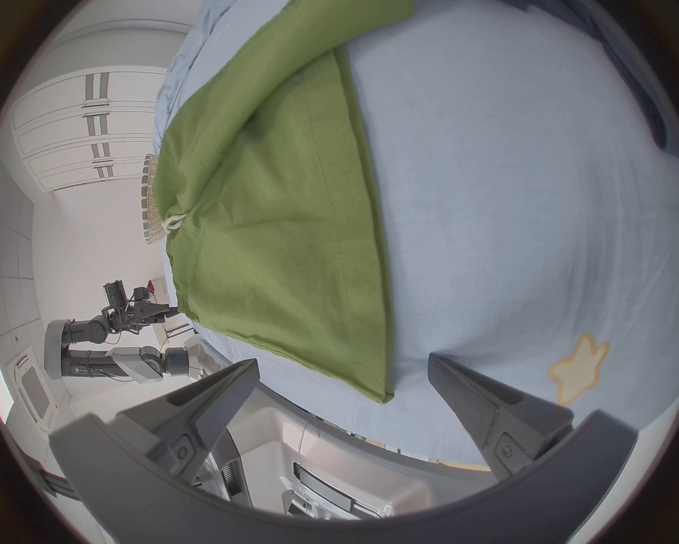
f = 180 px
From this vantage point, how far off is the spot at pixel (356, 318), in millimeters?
96 mm, roughly.
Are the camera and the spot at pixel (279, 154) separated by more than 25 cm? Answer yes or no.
No
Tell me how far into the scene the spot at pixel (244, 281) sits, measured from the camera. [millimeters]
That's 152 mm.
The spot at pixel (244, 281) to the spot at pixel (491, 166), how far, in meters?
Just about 0.182 m.
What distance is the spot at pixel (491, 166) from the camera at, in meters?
I'd estimate 0.051 m.
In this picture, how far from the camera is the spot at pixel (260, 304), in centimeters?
Maybe 14.2 cm.
